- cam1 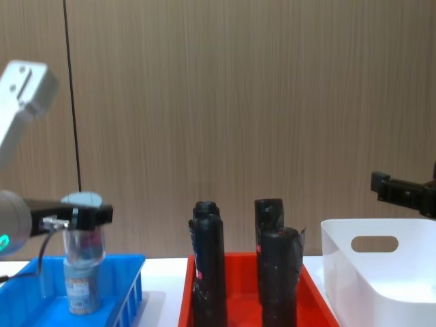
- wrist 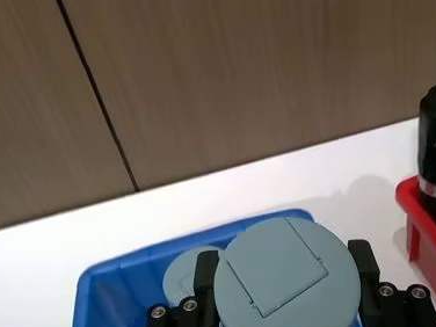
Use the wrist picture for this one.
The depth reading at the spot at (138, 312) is 0.37 m.
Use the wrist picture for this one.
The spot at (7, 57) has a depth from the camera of 0.41 m.
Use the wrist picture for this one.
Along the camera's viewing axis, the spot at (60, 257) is 0.46 m out.
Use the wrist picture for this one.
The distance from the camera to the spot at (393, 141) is 0.50 m.
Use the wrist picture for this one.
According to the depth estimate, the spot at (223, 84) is 0.46 m from the camera.
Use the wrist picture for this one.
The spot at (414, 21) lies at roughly 0.45 m from the camera.
